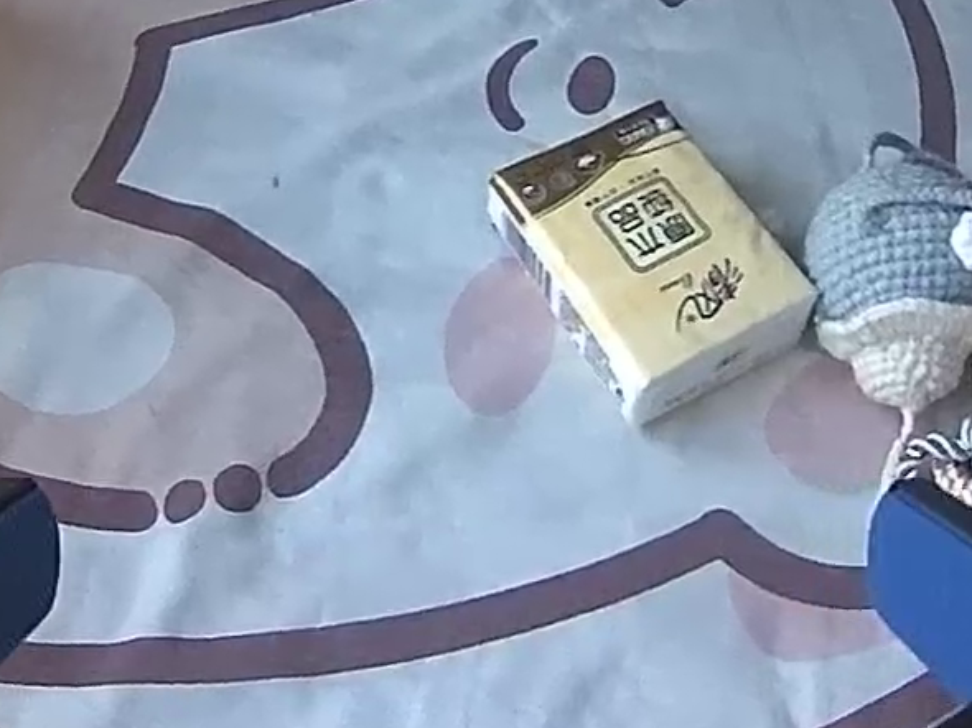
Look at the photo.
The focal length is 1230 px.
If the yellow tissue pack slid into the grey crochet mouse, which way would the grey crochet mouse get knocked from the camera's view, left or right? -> right
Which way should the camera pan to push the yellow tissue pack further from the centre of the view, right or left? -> left
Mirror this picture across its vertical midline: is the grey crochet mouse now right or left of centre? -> left
